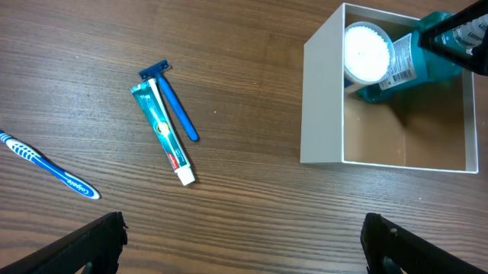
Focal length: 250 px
Do you know how far the fingertips are from the blue razor located at column 153, row 72?
11.2 inches
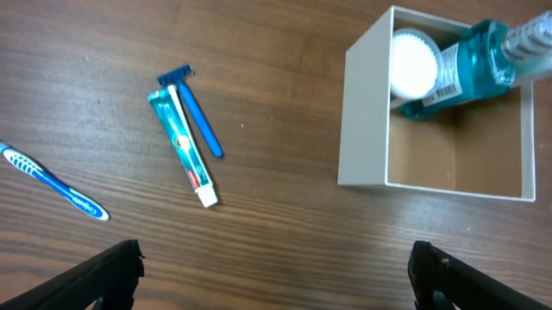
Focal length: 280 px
Do you know how far the fingertips are from the blue razor located at column 173, row 77?
11.2 inches
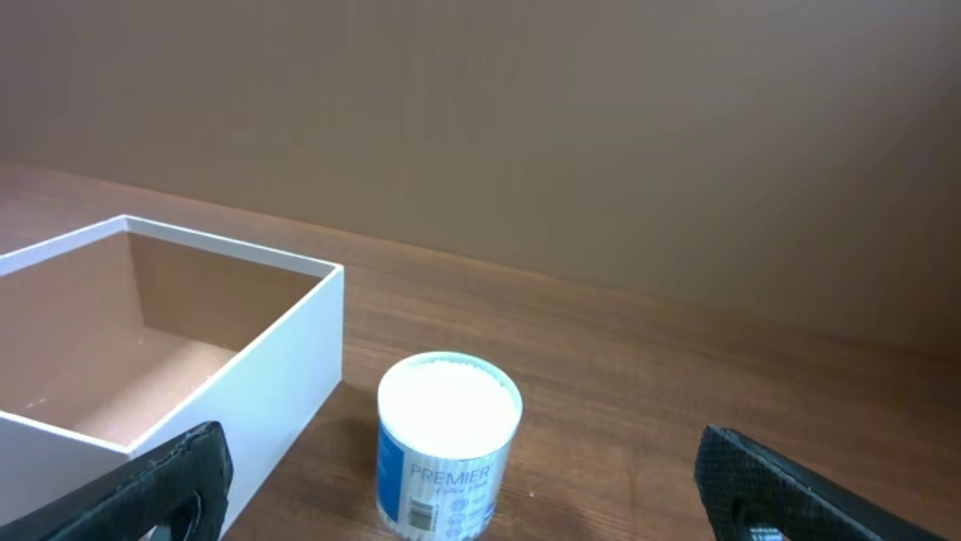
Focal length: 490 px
Do you know how far the fingertips are from the container located at column 442, row 456?
6.1 inches
